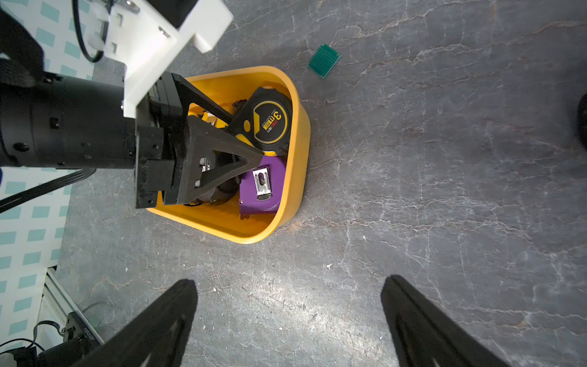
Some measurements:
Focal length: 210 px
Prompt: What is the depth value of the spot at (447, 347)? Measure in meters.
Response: Roughly 0.062 meters.

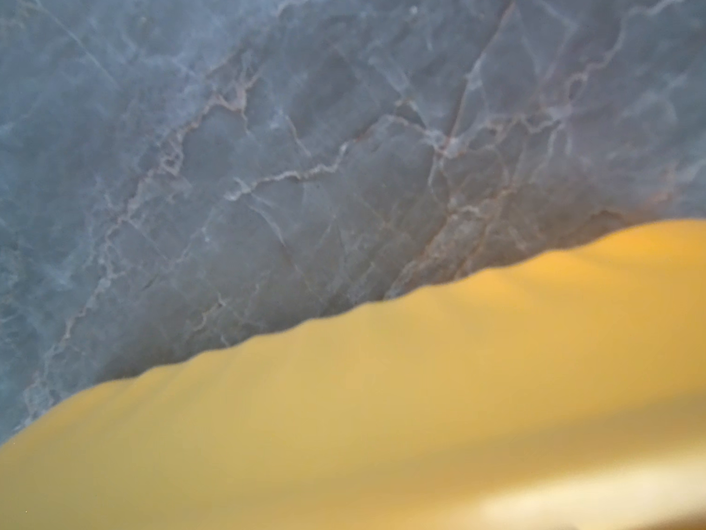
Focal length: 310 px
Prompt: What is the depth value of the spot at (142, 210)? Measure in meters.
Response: Roughly 0.079 meters.

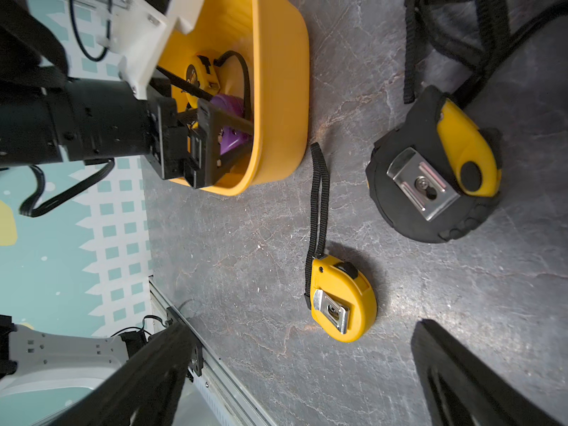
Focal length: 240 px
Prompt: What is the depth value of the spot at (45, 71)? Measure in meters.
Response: Roughly 0.167 meters.

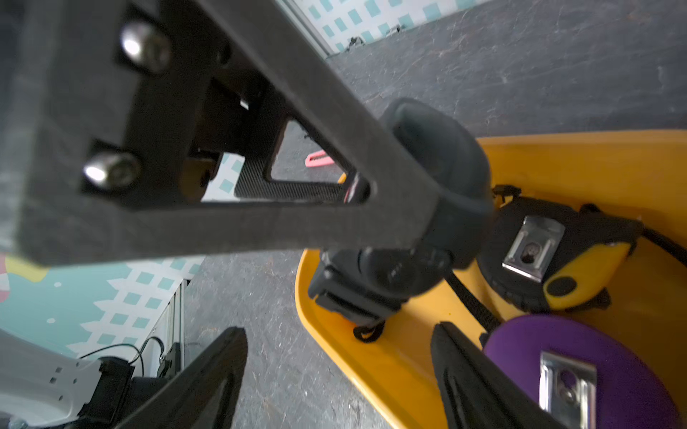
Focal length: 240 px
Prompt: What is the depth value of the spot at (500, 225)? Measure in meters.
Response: Roughly 0.163 meters.

